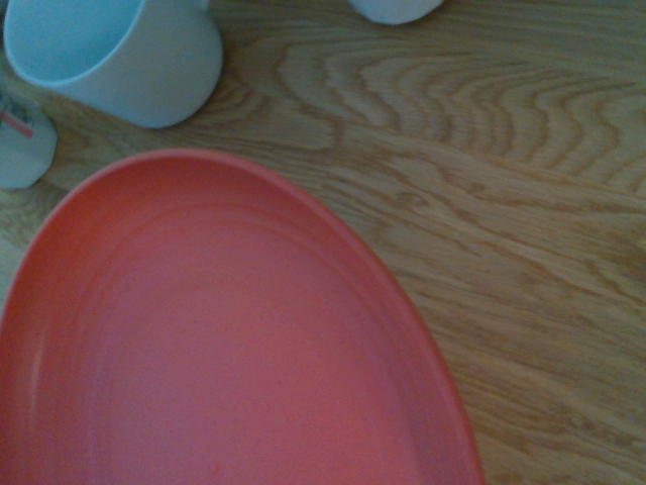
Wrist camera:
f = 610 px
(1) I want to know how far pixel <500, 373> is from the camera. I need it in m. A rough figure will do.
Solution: 0.28 m
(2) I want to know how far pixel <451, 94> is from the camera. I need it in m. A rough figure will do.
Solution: 0.32 m
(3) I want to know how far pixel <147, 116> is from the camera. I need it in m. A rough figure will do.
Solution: 0.36 m
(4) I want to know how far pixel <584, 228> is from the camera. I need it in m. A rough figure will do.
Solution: 0.28 m
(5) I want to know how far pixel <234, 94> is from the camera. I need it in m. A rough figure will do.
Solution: 0.37 m
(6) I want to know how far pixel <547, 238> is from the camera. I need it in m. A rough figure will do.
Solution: 0.29 m
